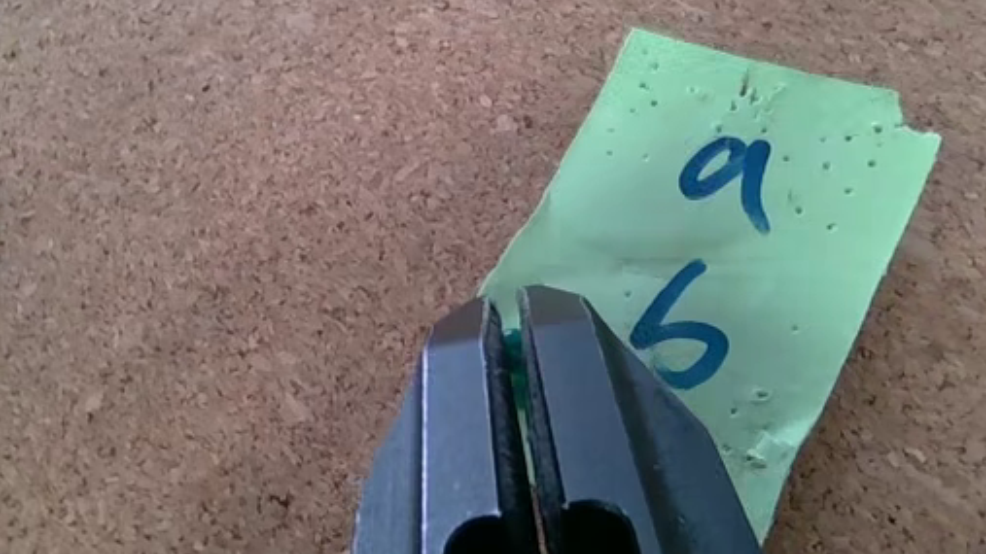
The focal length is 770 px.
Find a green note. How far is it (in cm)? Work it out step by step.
Pixel: (728, 261)
Edge pixels: (547, 188), (858, 330)
Size in pixels = sqrt((858 - 547)^2 + (330 - 188)^2) = 342 px
Physical size: about 5.4 cm
Depth = focal length * physical size / size in pixels = 770 * 5.4 / 342 = 12.2 cm
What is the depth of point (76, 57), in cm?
16.5
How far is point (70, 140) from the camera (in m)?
0.155
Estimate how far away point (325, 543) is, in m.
0.113
